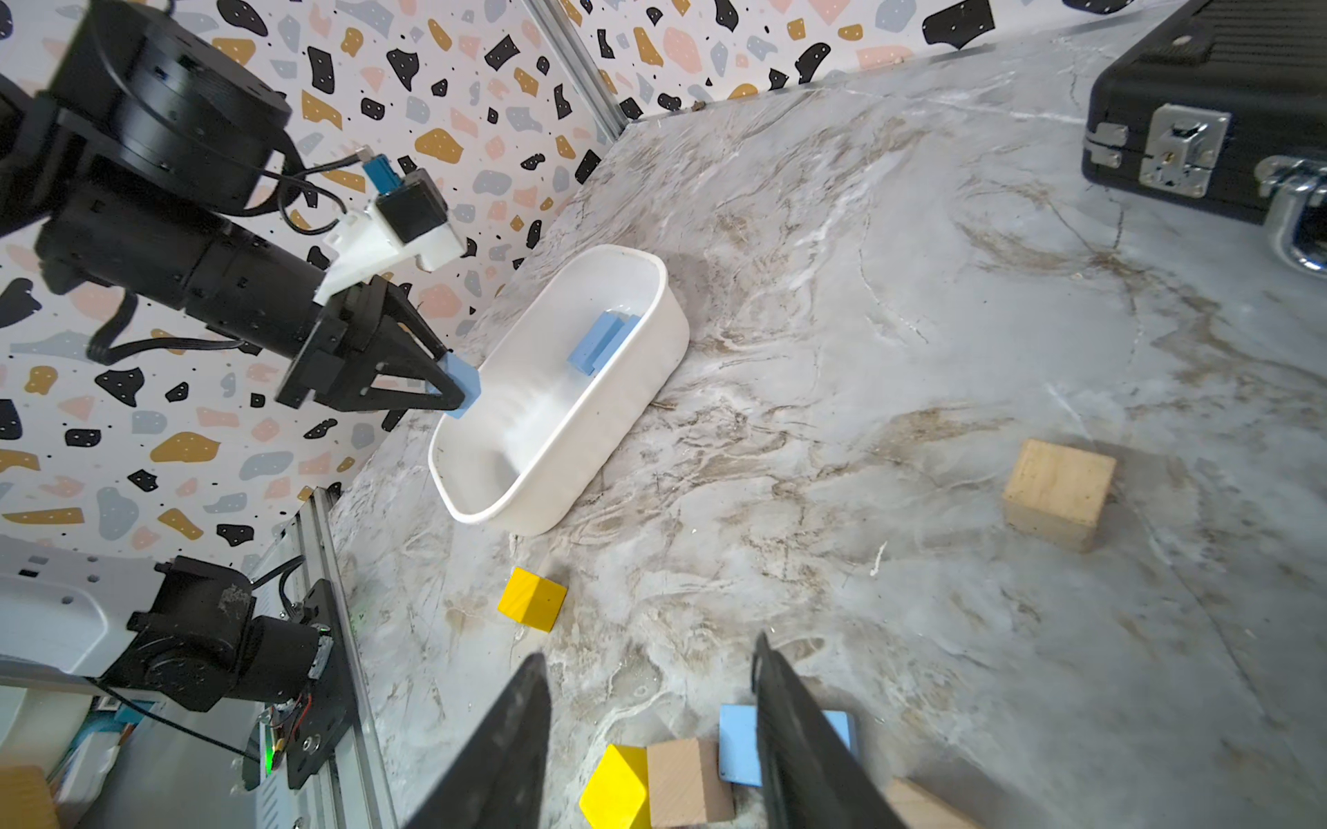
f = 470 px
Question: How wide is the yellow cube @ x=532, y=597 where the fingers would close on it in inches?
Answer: 1.6in

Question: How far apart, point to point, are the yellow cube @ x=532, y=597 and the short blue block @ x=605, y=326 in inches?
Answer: 9.6in

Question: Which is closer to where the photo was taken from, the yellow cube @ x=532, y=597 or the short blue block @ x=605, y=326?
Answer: The yellow cube

